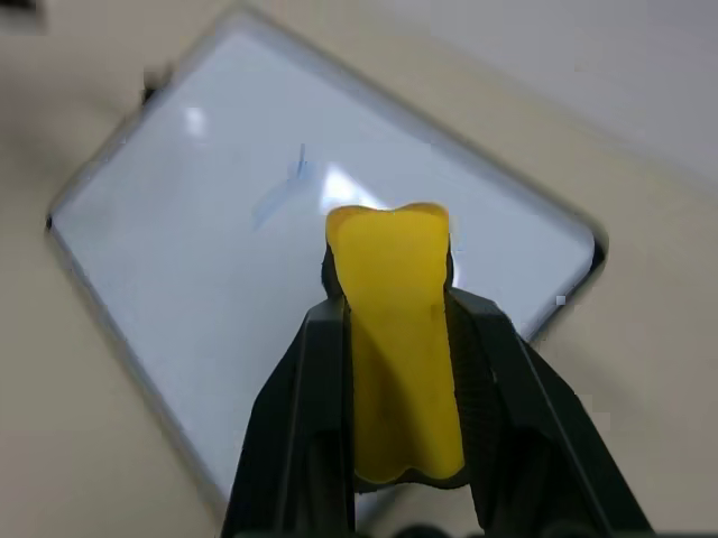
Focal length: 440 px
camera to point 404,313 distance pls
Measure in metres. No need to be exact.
0.10
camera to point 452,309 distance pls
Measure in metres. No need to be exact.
0.09
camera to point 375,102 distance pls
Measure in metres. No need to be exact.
0.25
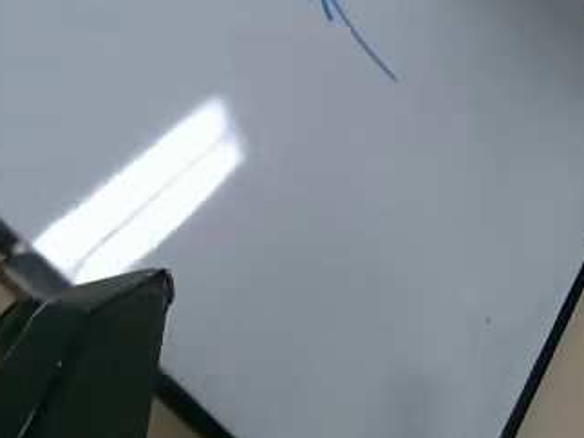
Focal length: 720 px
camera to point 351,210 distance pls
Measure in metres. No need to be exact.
0.21
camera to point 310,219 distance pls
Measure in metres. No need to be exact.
0.20
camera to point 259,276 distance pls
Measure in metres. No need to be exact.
0.19
